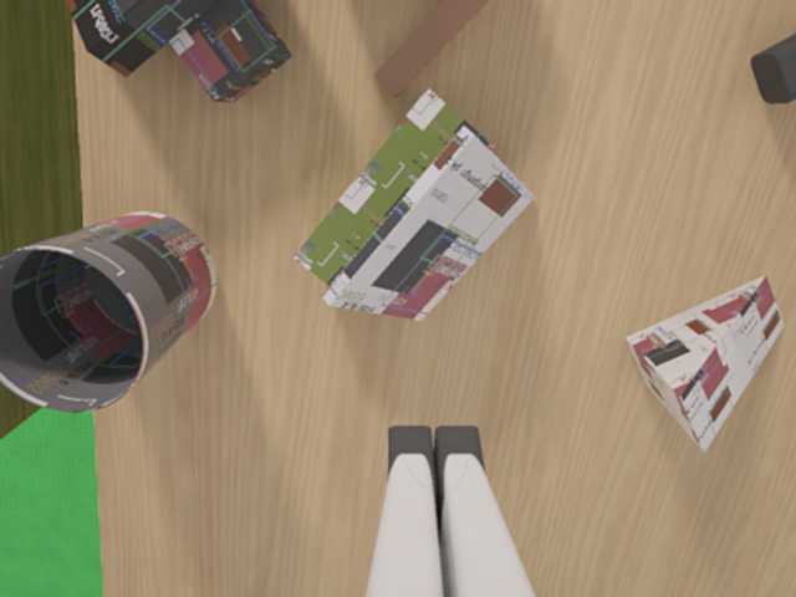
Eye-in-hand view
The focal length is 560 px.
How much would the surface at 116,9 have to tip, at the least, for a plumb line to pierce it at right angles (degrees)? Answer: About 33 deg.
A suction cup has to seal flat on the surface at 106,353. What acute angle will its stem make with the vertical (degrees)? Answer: About 89 deg.
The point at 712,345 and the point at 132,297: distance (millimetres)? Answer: About 338 mm.
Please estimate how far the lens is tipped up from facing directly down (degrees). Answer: About 19 deg.
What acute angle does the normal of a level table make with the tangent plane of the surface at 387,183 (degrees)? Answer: About 90 deg.
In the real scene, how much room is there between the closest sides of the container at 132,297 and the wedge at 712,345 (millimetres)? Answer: About 296 mm.
